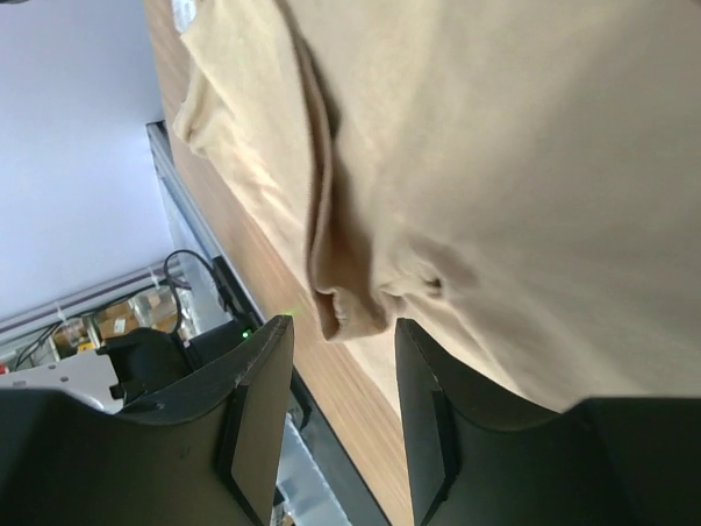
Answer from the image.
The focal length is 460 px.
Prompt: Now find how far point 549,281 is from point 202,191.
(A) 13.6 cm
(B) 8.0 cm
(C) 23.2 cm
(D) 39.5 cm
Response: D

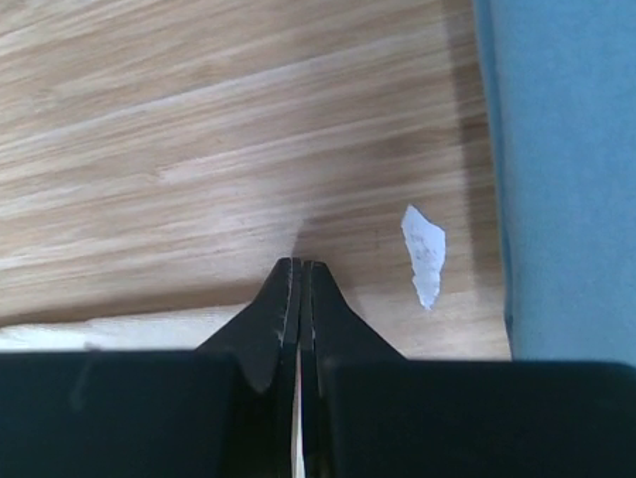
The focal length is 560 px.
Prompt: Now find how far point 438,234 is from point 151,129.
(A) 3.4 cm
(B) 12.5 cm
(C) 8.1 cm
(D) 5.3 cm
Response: C

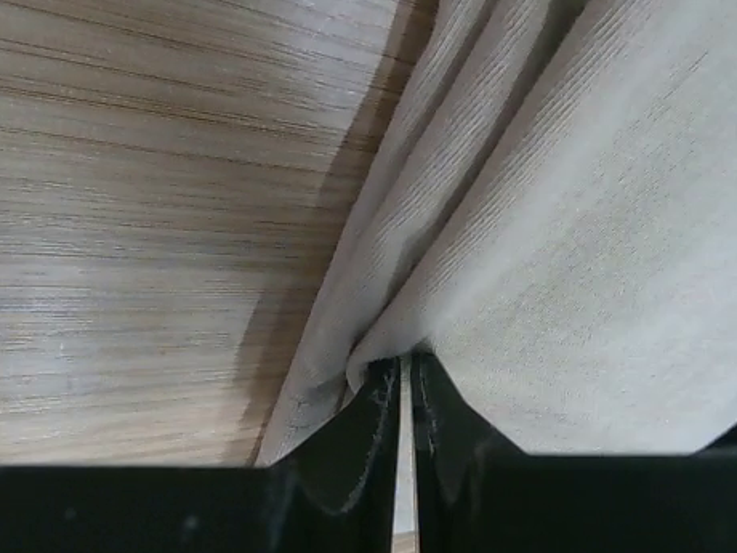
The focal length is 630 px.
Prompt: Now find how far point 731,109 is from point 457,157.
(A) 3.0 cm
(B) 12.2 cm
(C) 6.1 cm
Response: C

